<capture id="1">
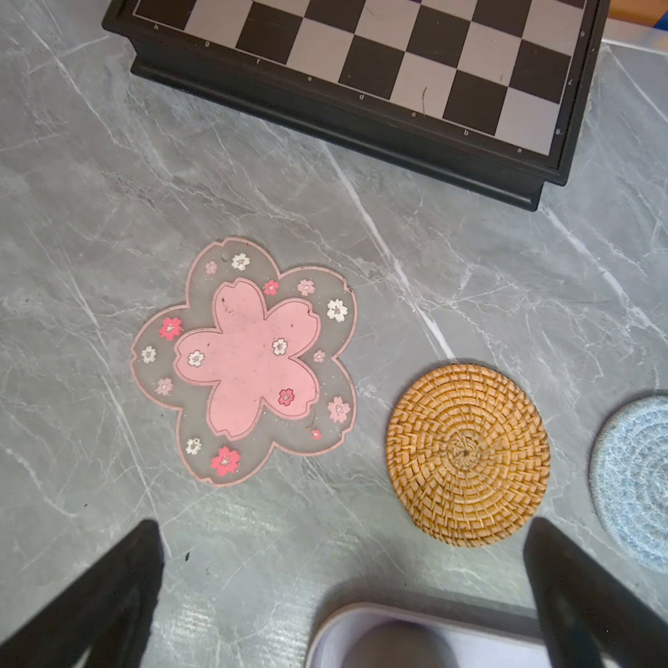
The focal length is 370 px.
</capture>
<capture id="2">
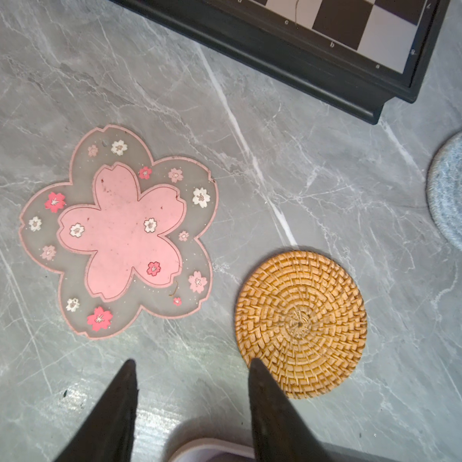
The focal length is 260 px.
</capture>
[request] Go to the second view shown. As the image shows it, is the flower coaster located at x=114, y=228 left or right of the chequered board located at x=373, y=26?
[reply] Left
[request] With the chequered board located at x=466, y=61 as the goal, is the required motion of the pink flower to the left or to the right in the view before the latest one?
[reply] Right
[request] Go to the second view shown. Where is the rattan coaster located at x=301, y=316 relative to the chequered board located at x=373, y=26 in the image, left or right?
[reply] Left
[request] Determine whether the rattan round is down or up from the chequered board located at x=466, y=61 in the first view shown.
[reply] Down
